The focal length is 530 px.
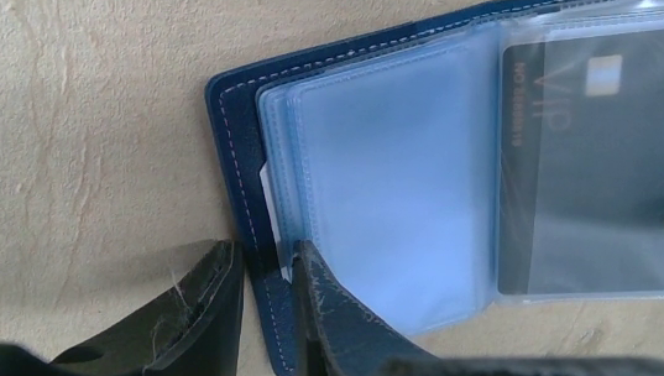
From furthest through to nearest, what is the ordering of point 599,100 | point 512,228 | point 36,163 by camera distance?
point 512,228 → point 599,100 → point 36,163

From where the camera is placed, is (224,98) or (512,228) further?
(512,228)

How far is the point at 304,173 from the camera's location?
14.3cm

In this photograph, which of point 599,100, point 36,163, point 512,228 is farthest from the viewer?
point 512,228

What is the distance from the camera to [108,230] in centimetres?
13.6

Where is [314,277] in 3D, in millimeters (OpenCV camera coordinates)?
(-4, 18, 111)

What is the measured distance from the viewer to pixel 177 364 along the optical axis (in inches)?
2.64

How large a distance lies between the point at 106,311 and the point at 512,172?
0.123m

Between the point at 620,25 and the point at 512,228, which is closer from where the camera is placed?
the point at 620,25

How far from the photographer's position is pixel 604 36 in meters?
0.139

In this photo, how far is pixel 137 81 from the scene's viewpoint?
0.404ft

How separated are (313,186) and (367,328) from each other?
0.210 feet

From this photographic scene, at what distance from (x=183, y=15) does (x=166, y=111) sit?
24mm

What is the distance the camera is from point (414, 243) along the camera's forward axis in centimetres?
16.5

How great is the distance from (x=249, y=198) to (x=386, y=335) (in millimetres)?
69

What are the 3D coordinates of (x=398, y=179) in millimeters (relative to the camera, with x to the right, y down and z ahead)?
(19, -2, 153)

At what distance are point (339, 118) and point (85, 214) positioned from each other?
70 millimetres

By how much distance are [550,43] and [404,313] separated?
9.2 centimetres

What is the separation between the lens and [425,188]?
0.157 metres

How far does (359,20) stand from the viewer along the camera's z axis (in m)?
0.137

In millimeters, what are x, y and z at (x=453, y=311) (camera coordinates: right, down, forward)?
(40, 41, 182)

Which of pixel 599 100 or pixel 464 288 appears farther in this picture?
pixel 464 288

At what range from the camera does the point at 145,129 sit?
129 millimetres
